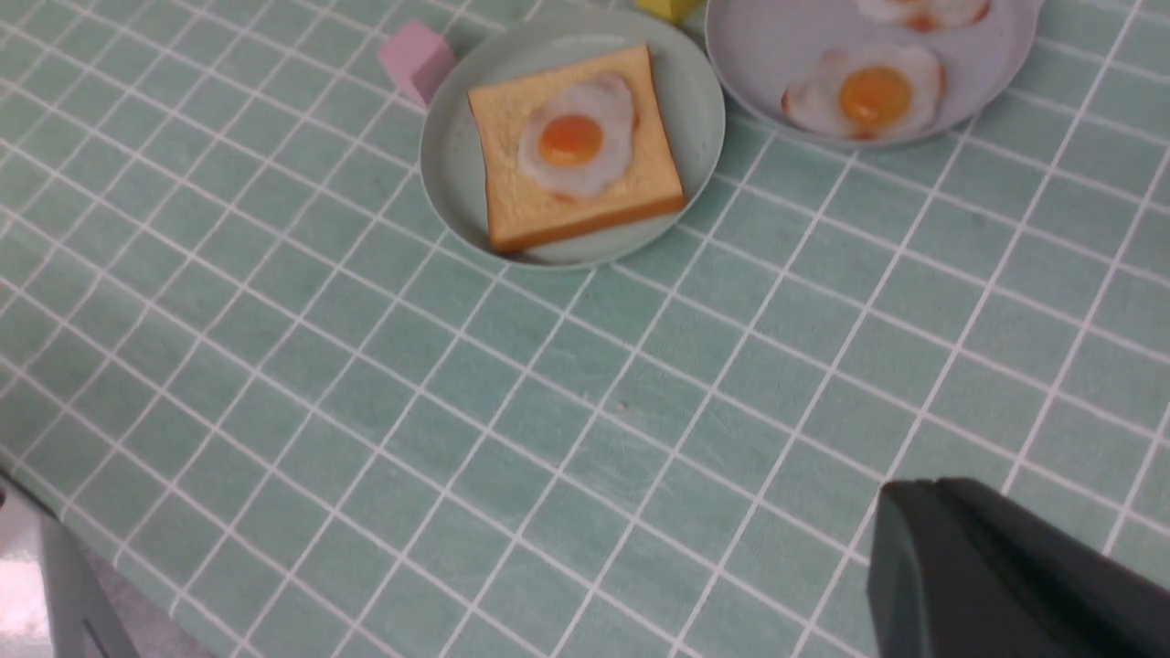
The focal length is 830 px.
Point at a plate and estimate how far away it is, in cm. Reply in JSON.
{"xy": [770, 35], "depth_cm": 51.7}
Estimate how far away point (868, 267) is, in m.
0.452
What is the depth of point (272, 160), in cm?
56.7
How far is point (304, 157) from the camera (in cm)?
56.2
